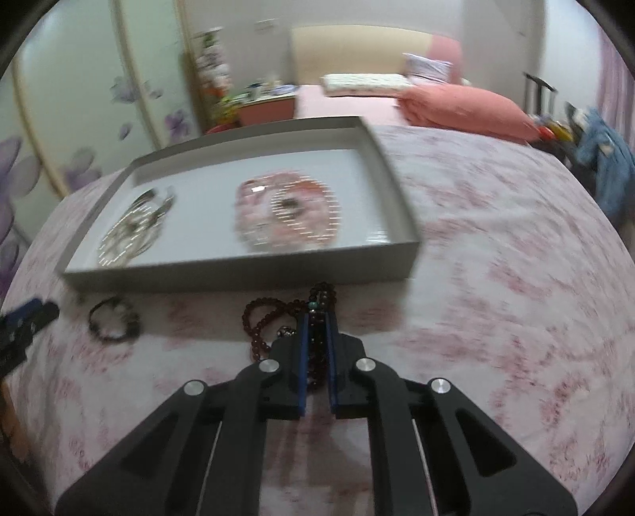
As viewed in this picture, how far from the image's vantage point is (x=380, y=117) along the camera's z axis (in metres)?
1.119

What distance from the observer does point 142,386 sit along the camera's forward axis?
10.9cm

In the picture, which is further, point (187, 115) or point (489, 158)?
point (187, 115)

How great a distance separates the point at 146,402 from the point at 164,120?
1.800 metres

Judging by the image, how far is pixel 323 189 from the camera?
18.5 centimetres

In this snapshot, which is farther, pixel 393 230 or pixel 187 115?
pixel 187 115

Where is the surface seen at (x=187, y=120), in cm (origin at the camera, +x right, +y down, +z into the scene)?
(-104.3, -111.3, 153.1)

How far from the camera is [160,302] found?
149 millimetres

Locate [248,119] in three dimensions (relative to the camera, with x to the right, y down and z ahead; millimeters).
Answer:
(-540, -1104, 1648)

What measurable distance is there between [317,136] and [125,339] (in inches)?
11.02

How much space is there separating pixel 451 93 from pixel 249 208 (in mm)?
1201

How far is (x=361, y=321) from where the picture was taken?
0.132 metres

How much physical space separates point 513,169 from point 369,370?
13.26 inches

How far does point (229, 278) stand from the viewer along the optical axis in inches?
5.38

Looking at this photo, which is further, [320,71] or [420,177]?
[320,71]

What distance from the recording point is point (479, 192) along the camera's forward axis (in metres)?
0.201

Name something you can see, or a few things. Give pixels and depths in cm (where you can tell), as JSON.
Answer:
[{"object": "dark red bead string", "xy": [318, 302]}, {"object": "grey tray", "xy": [238, 274], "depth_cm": 13.4}, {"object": "floral cloth", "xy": [496, 318], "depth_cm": 12.1}]

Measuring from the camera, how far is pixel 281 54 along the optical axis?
4.849 feet
